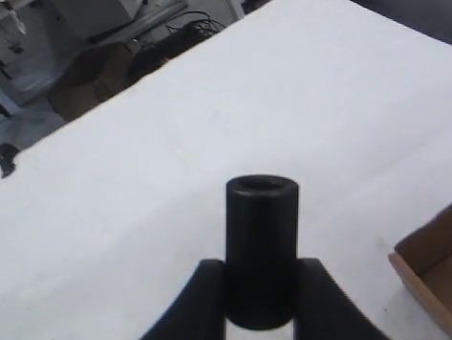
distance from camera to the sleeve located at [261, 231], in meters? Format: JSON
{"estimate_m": 0.104}

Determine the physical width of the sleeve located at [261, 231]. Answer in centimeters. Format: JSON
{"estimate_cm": 1.7}

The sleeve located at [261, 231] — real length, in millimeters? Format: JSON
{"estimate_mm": 36}

